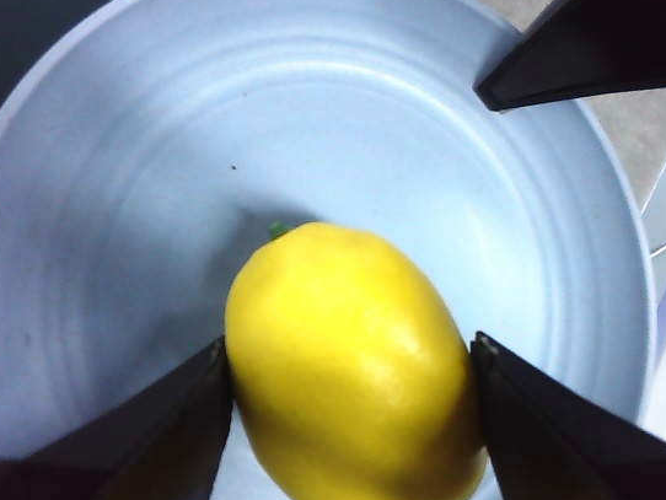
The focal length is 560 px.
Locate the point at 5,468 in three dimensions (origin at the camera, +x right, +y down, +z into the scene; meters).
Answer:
(-0.032, 0.021, 0.056)

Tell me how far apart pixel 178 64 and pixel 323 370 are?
4.46 inches

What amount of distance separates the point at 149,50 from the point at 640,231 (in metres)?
0.167

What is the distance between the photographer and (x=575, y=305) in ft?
0.666

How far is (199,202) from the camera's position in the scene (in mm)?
192

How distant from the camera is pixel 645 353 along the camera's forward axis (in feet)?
0.603

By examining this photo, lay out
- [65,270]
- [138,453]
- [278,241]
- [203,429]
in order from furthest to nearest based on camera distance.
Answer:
[65,270], [278,241], [203,429], [138,453]

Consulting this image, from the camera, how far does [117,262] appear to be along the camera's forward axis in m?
0.177

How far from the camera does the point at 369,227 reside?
203 millimetres

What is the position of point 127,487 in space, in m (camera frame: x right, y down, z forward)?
(-0.028, 0.033, 0.079)

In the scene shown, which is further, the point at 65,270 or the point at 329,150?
the point at 329,150

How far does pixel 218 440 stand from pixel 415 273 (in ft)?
0.175

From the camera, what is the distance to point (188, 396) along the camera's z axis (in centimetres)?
10.0

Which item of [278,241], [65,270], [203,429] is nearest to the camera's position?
[203,429]

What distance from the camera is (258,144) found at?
19.6 centimetres

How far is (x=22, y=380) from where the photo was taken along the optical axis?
153 millimetres

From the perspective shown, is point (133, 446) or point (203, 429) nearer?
point (133, 446)

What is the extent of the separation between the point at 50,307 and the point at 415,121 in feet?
0.438

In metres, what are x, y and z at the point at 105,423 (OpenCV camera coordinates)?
(-0.036, 0.027, 0.091)

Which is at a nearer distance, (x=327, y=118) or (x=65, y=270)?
(x=65, y=270)

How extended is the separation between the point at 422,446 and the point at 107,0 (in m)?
0.294

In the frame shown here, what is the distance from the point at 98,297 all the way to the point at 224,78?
0.263 feet

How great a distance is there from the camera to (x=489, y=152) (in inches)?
8.04
